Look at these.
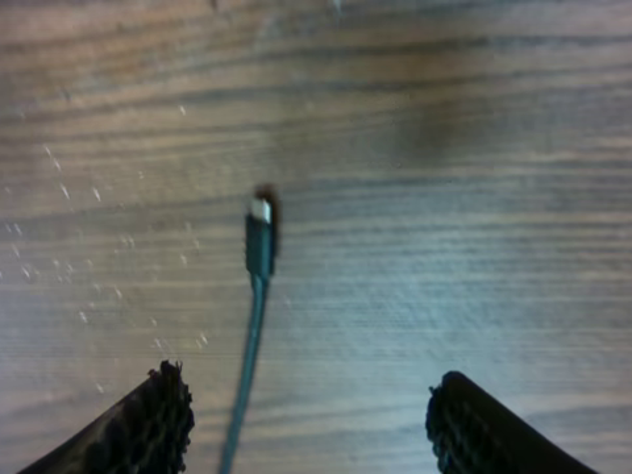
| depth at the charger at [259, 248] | 14.6 centimeters |
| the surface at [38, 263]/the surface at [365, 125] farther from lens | The surface at [38, 263] |
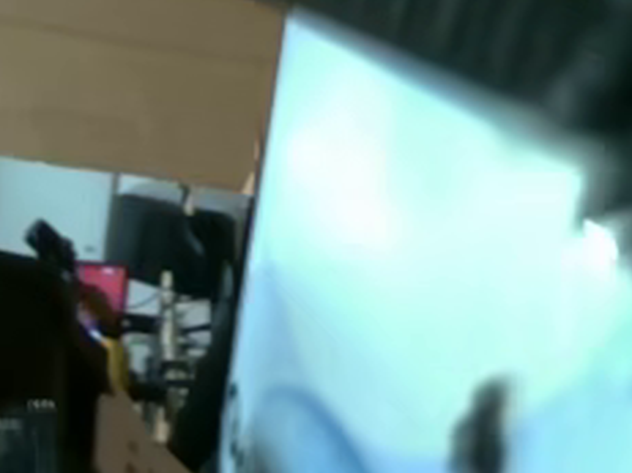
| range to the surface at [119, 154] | 94.2 centimeters |
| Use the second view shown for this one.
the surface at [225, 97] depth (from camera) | 93.2 centimeters |
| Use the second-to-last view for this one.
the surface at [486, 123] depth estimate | 12.1 centimeters |
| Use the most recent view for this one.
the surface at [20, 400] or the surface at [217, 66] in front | The surface at [20, 400] |
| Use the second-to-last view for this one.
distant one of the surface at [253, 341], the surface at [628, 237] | The surface at [253, 341] |
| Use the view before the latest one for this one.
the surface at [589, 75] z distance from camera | 11.2 centimeters |
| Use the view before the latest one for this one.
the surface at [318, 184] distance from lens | 13.8 centimeters |
